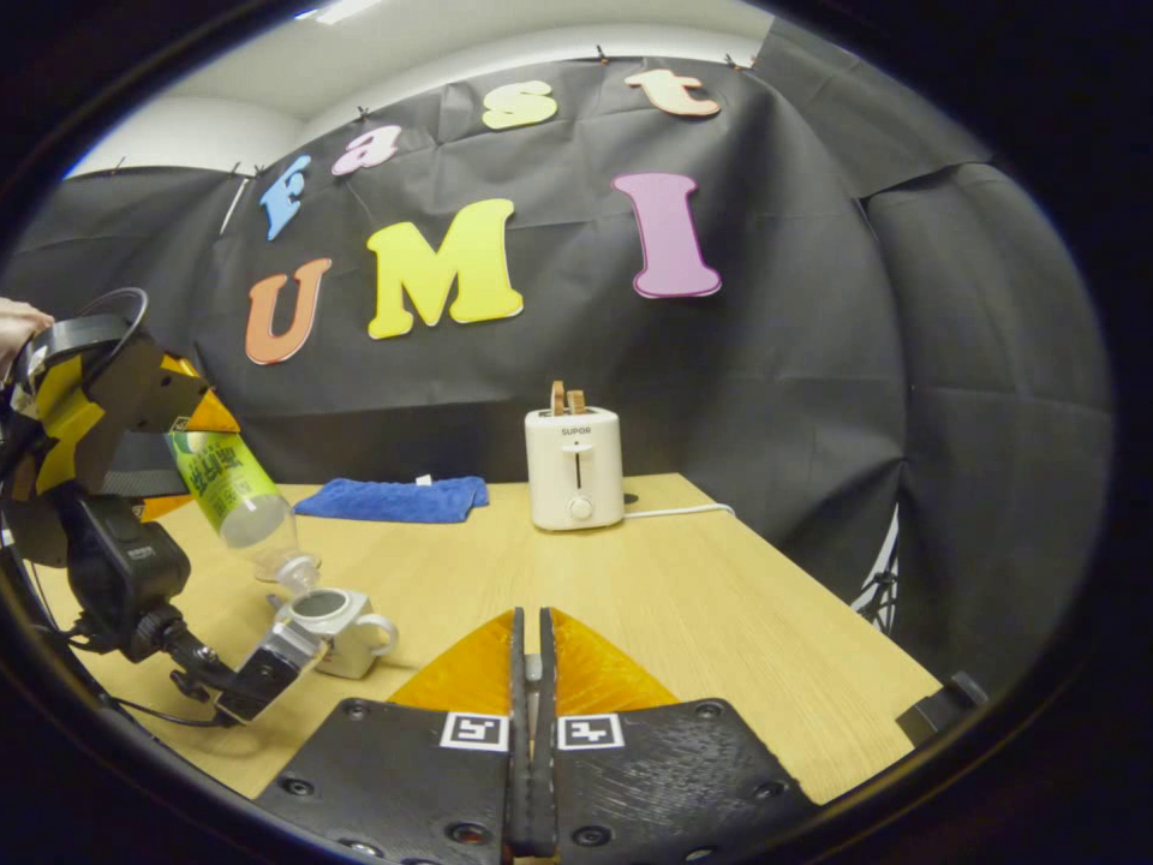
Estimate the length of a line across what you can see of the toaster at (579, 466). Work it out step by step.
Physical size ≈ 11.8 cm
Edges: (528, 470), (621, 464)
Size in pixels = √((621 - 528)² + (470 - 464)²) = 93 px
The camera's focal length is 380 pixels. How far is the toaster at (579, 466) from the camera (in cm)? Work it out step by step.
Distance from the camera = focal length · physical size / size in pixels = 380 · 11.8 / 93 = 48.2 cm
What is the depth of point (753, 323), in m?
0.565
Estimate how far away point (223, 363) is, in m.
0.828
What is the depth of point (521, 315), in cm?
67.5
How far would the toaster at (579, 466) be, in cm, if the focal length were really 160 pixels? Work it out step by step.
Distance from the camera = focal length · physical size / size in pixels = 160 · 11.8 / 93 = 20.3 cm
